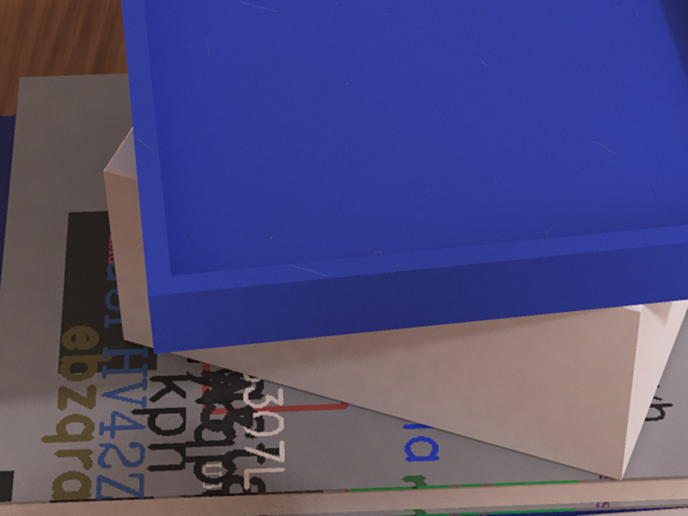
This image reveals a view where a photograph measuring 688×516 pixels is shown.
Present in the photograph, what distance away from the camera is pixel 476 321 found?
0.470 metres

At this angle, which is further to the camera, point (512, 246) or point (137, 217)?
point (137, 217)

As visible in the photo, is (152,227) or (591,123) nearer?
(152,227)

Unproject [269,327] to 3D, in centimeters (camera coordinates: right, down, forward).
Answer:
(-1.5, 1.4, 46.3)

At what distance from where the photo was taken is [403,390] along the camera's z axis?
517 mm

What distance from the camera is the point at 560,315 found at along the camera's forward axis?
481mm

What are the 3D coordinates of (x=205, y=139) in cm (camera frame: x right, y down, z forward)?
(-3.0, -2.6, 50.4)

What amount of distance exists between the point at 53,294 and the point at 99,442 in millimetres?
48

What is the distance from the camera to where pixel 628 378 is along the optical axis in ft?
1.598

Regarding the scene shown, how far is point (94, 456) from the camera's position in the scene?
1.703 feet

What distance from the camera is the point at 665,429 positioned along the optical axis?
52.2 cm

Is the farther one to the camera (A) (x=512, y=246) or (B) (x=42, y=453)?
(B) (x=42, y=453)

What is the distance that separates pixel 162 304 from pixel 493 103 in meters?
0.099

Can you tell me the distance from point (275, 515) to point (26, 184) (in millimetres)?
118

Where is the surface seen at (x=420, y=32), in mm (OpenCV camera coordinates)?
(17, -52, 529)

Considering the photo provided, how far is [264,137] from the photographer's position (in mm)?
505

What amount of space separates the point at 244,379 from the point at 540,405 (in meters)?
0.073

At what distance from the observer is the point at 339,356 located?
1.698 ft

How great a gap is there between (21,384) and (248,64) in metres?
0.091

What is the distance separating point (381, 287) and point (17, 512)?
11.1 cm

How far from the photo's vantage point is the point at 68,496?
1.676 feet
